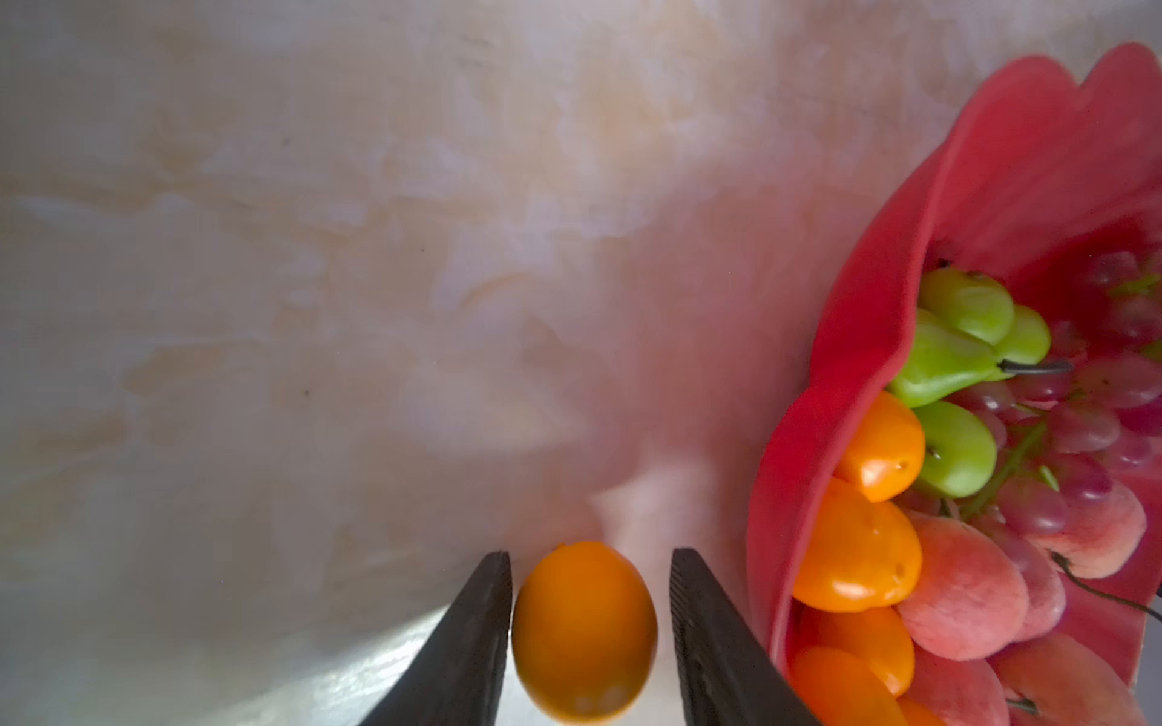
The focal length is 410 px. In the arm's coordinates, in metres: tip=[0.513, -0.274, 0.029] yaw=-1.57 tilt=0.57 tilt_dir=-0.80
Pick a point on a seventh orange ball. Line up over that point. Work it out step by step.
Seventh orange ball: pixel (586, 632)
Spot straight below the gripper: (583, 581)
Offset right in the picture ~ -0.005 m
Offset up in the picture ~ -0.001 m
Picture right, in the arm's axes = (cos(yaw), sin(yaw)) = (cos(-1.57), sin(-1.57)) = (0.001, -1.000)
Picture up, in the arm's axes = (-sin(yaw), cos(yaw)) = (1.000, 0.001)
Move = offset right * picture right + offset up * picture up = -0.005 * (0.001, -1.000) + (-0.001) * (1.000, 0.001) = (-0.001, 0.005) m
Goal = tip + move = (0.513, -0.274) + (-0.001, 0.005) = (0.512, -0.269) m
Distance to move = sqrt((-0.001)**2 + 0.005**2) = 0.005 m
Lined up to begin with (within 0.02 m)? 0.005 < 0.02, so yes
